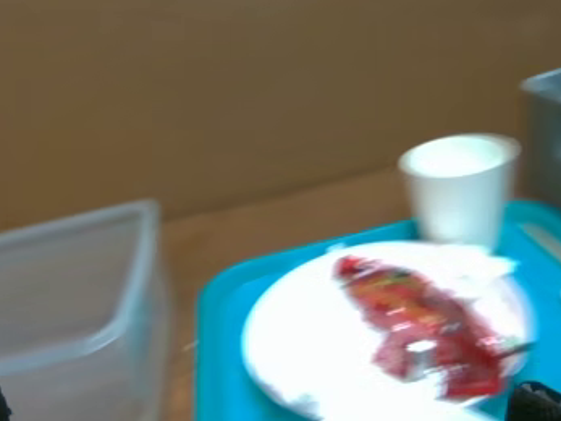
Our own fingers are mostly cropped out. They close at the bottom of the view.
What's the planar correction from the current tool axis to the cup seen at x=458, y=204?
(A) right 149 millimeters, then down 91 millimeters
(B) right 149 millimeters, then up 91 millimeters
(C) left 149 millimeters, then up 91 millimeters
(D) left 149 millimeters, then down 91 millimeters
(A) right 149 millimeters, then down 91 millimeters
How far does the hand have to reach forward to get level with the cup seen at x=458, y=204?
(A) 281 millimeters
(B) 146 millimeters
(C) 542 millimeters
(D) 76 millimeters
(A) 281 millimeters
